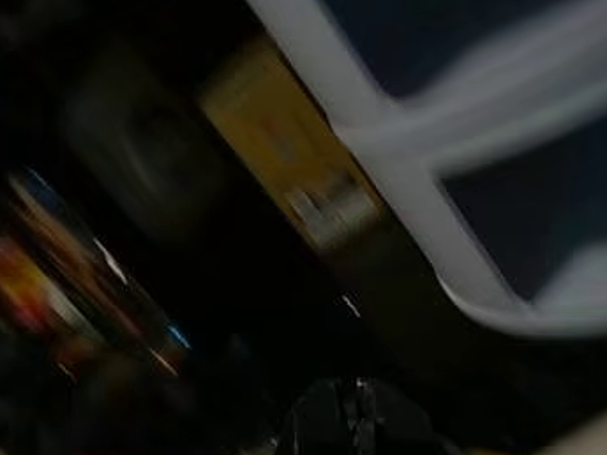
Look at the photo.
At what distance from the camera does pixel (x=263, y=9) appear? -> Along the camera's viewing axis, pixel (x=263, y=9) is 29.1 cm out.
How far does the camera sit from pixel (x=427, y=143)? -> Looking through the camera, pixel (x=427, y=143) is about 27.8 cm away.
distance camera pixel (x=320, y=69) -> Pixel (x=320, y=69) is at a depth of 29.1 cm.
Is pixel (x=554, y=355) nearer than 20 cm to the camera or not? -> No.
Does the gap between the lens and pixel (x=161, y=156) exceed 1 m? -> No.
